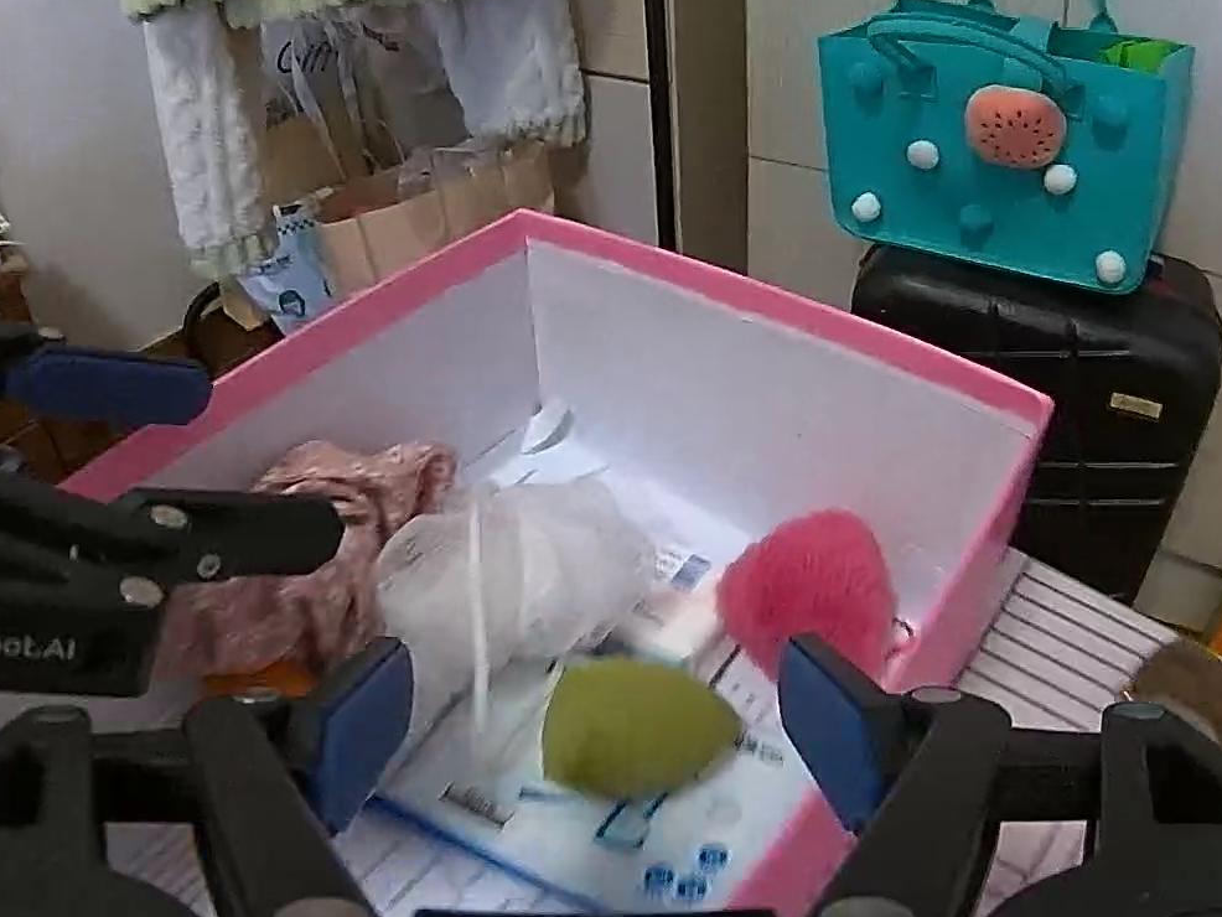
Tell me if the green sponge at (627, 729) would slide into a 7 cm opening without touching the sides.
yes

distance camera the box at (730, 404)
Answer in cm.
32.0 cm

